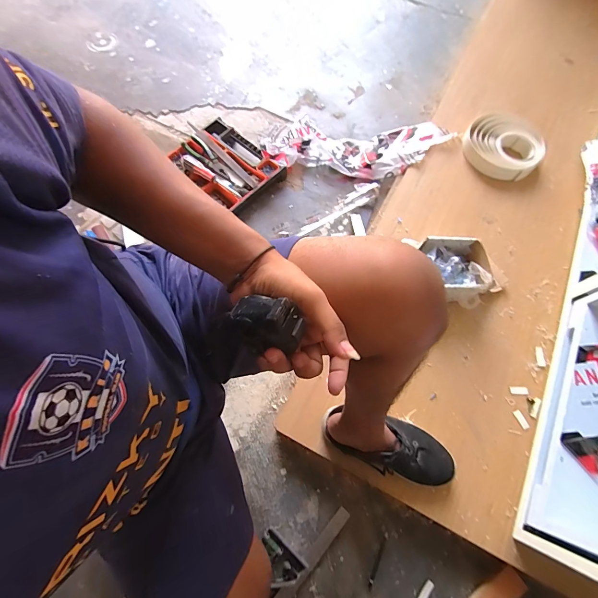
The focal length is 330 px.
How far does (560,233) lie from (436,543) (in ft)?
2.76

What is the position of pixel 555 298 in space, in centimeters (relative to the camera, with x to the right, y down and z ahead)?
(63.7, -0.1, 81.8)

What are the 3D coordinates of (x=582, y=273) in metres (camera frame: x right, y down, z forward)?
(0.664, -0.060, 0.770)

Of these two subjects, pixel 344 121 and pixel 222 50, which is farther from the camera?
pixel 222 50

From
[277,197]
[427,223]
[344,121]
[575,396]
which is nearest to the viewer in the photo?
[575,396]

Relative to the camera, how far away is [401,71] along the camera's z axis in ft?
3.95

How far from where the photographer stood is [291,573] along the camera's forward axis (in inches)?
25.58

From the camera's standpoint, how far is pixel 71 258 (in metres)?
0.18

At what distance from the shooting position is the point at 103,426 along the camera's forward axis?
19.4cm

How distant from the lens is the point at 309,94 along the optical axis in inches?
44.99

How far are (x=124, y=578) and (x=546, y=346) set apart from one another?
91.1 cm

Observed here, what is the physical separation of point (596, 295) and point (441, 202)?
41.9 centimetres

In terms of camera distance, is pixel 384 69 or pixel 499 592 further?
pixel 384 69

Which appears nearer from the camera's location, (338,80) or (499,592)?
(499,592)

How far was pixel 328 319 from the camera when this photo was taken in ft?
0.86

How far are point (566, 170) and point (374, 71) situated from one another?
0.73 m

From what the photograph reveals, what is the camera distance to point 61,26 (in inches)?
51.37

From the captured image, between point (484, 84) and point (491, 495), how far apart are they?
1245mm

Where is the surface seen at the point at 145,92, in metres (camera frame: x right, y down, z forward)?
(-0.531, -0.716, 1.140)

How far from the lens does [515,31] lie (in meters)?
1.27

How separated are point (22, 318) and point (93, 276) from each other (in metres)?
0.05

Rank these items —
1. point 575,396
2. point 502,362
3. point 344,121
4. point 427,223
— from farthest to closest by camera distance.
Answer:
point 344,121 > point 427,223 > point 502,362 > point 575,396

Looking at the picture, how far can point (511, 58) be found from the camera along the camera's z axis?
3.936ft
